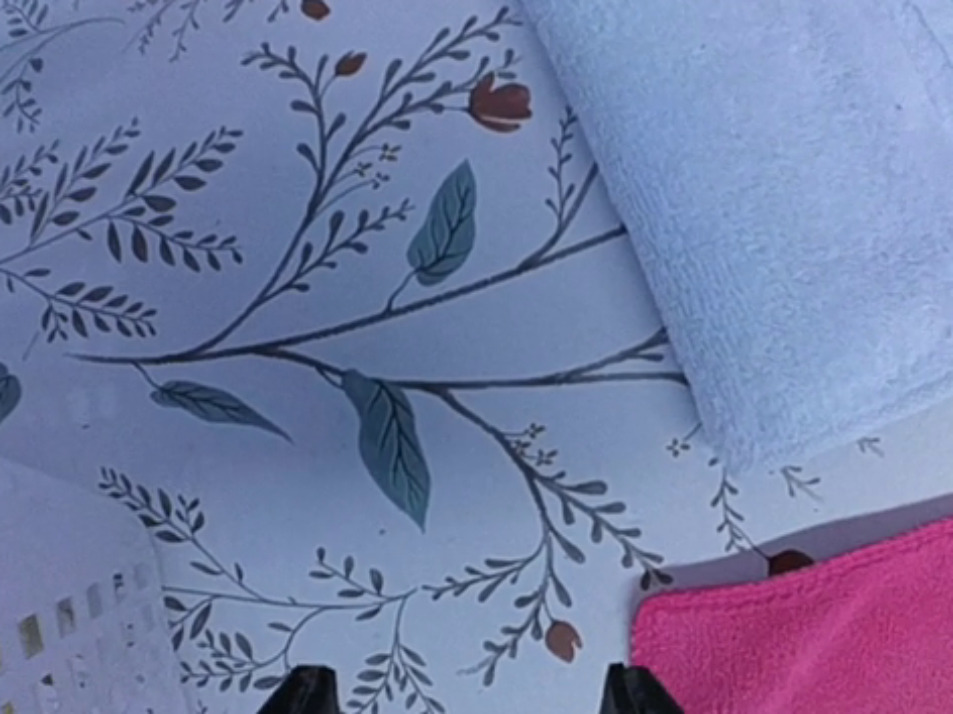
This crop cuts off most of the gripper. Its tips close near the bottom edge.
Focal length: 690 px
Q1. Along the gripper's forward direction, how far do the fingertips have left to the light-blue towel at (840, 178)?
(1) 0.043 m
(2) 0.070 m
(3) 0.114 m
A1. 2

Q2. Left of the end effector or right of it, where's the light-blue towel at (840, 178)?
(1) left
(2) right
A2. 2

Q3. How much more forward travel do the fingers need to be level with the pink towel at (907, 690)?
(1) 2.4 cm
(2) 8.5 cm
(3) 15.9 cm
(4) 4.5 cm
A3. 1

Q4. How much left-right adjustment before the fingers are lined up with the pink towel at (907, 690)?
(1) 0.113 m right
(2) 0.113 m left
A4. 1

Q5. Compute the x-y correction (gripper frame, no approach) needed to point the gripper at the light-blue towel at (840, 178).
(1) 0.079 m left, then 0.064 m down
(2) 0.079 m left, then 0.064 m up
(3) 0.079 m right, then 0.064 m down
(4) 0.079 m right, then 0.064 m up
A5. 4

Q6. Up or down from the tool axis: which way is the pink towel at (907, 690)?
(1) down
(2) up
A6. 1

